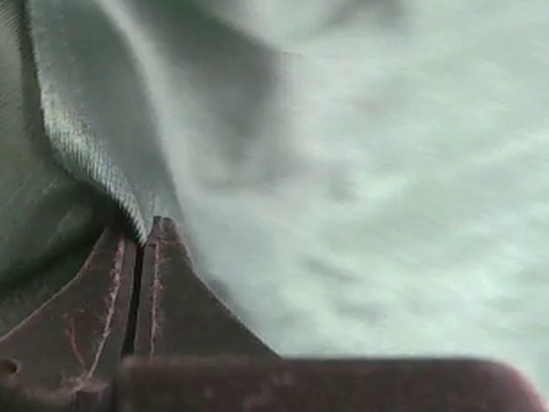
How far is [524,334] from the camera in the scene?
10.09 inches

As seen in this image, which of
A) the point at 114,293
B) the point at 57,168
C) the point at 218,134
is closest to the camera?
the point at 114,293

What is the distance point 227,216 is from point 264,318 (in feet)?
0.129

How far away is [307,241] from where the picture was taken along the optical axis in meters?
0.212

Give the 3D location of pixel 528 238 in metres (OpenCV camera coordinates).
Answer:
(0.080, 0.010, 0.237)

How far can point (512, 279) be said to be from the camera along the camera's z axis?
0.795ft

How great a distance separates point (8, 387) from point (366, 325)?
20.0 centimetres

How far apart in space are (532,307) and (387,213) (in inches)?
2.79

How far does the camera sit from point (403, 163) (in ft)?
0.685

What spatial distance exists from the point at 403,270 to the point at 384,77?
0.064 meters

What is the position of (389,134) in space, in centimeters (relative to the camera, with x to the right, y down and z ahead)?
(3.2, -2.0, 20.3)

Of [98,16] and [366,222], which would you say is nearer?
[98,16]

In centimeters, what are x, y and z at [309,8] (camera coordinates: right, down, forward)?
(0.9, -5.1, 17.9)

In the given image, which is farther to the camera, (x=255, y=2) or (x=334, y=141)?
(x=334, y=141)

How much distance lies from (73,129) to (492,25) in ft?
0.397

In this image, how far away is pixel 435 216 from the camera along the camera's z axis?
0.222 m

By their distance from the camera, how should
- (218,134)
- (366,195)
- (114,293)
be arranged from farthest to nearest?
(366,195) → (218,134) → (114,293)

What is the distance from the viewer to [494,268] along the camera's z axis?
0.781 feet

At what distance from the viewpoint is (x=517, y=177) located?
0.739 feet

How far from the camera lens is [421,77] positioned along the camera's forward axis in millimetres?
200

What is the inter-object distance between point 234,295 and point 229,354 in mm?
133

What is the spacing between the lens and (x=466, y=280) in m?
0.237

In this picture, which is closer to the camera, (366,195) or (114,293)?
(114,293)
